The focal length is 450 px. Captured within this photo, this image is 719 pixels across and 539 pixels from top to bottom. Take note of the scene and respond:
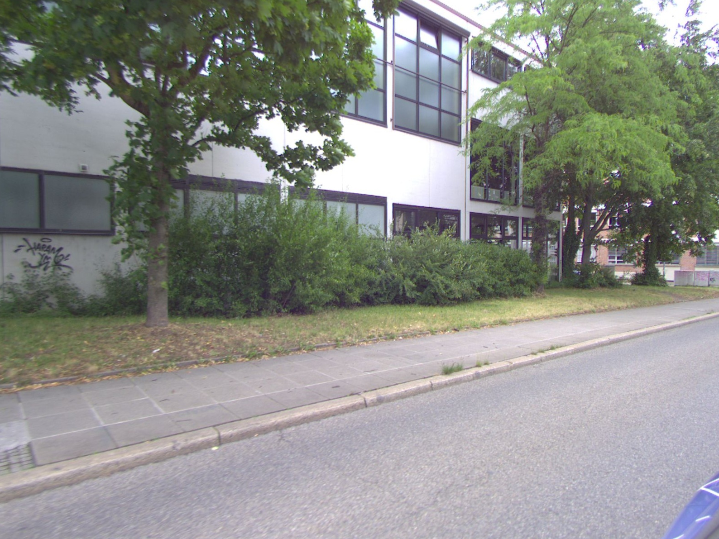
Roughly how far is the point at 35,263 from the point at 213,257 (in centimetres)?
367

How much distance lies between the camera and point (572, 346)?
8.13 meters

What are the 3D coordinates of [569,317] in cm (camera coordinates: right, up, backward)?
(563, -123, -1211)

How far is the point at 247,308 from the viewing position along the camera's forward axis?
914cm

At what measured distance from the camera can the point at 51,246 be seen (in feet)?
32.1

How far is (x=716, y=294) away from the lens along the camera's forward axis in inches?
950

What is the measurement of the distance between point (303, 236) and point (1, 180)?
20.8ft

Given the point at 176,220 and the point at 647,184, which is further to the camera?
the point at 647,184

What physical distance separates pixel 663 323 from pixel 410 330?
764 centimetres

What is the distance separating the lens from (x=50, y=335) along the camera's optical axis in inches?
246

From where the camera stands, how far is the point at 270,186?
9.80 meters

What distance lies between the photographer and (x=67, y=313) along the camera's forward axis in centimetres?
926

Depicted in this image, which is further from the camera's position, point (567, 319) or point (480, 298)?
point (480, 298)

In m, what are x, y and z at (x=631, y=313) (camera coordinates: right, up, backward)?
(8.17, -1.28, -13.60)

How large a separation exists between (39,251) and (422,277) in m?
9.53

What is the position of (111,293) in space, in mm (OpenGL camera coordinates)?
(-5772, -530, -10394)

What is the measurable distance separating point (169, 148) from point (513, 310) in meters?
9.35

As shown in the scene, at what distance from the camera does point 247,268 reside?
390 inches

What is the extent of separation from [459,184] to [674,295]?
36.6 feet

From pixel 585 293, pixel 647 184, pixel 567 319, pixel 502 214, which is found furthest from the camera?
pixel 502 214

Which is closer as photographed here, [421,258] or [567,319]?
[567,319]

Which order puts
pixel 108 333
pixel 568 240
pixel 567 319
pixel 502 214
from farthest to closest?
1. pixel 568 240
2. pixel 502 214
3. pixel 567 319
4. pixel 108 333

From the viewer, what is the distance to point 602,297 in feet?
56.3
